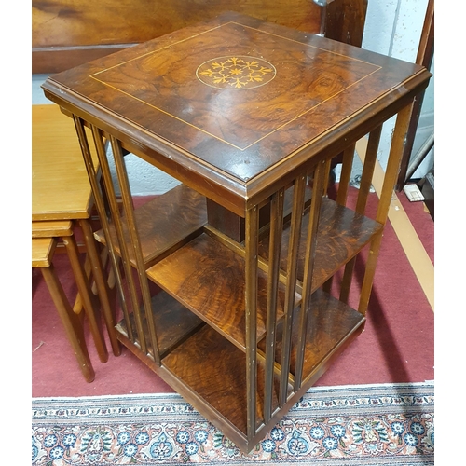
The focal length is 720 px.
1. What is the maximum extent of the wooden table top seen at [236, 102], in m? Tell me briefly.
I'd guess 0.72 m.
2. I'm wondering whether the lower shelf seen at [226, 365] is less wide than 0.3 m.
No.
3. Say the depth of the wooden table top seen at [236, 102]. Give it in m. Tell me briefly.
1.38 m.
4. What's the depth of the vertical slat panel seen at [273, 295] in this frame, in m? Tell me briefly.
About 1.39 m from the camera.
